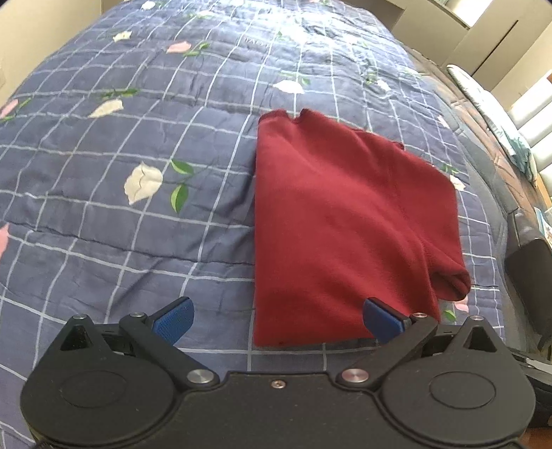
**Question:** Next: the surface at column 203, row 328 or the surface at column 172, row 113, which is closer to the camera? Answer in a sentence.
**Answer:** The surface at column 203, row 328 is closest.

**Question:** How far is the surface at column 192, row 179 from where the picture was taken, in m? Answer in a sentence.
**Answer:** That's 0.27 metres.

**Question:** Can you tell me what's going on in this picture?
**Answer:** A black gripper with blue pads is held over a dark red piece of fabric lying on a blue-grey quilt with a grid and flower pattern.

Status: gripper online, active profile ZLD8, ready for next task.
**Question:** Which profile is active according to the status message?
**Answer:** ZLD8

**Question:** Guess how far the quilt seen at column 134, row 240 is from the lens. (Unit: m) Answer in a sentence.
**Answer:** I'd say 0.23 metres.

**Question:** Please give distance of the surface at column 287, row 377 from the surface at column 192, row 179. (Unit: m) Tell me briefly.
**Answer:** Just about 0.25 metres.

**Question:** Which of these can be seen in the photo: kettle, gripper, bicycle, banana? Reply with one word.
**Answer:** Gripper

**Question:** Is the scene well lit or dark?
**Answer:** Well lit

